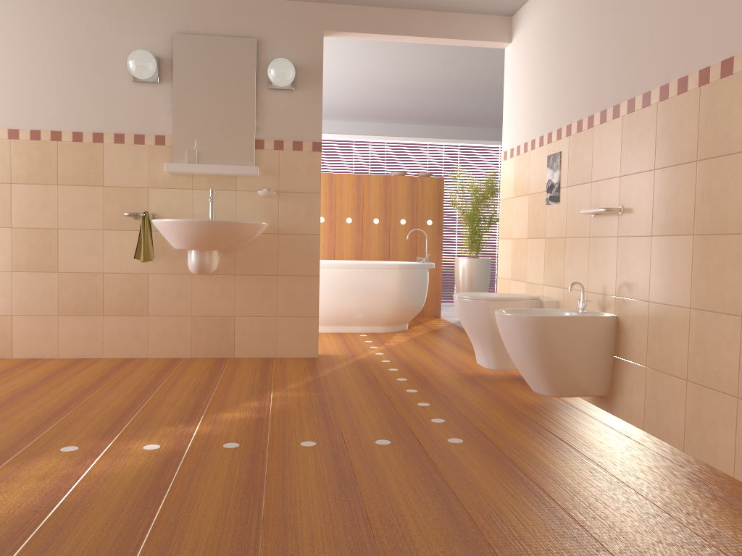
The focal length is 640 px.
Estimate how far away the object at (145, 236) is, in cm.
384.5
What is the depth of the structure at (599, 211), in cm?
295.7
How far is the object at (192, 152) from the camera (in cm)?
394.7
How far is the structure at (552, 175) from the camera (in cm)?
354.9
